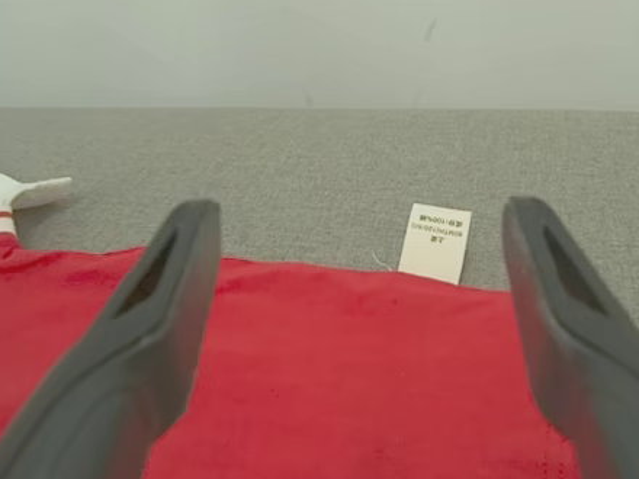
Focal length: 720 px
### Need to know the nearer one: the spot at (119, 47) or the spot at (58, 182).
spot at (58, 182)

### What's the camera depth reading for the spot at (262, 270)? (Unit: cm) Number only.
29.8

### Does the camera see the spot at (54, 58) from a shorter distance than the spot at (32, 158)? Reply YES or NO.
NO.

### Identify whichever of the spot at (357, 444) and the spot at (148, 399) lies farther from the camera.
spot at (357, 444)

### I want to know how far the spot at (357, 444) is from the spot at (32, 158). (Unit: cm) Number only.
29.7

